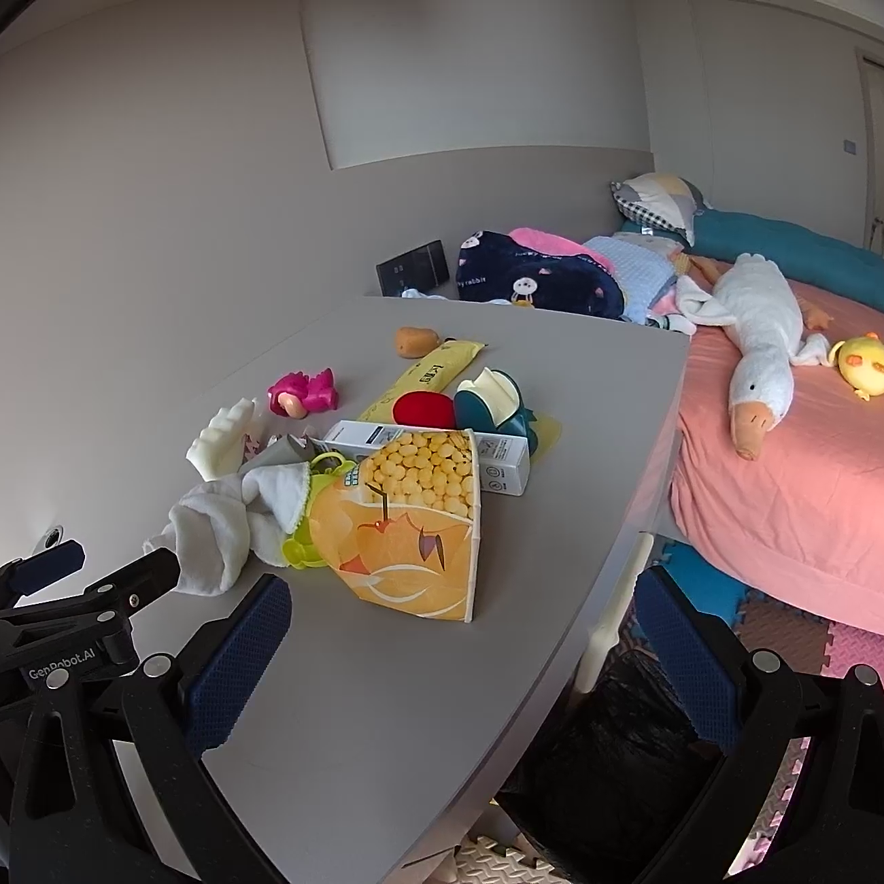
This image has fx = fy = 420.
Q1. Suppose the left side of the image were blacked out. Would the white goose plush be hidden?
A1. no

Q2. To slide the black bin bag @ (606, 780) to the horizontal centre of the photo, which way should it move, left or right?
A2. left

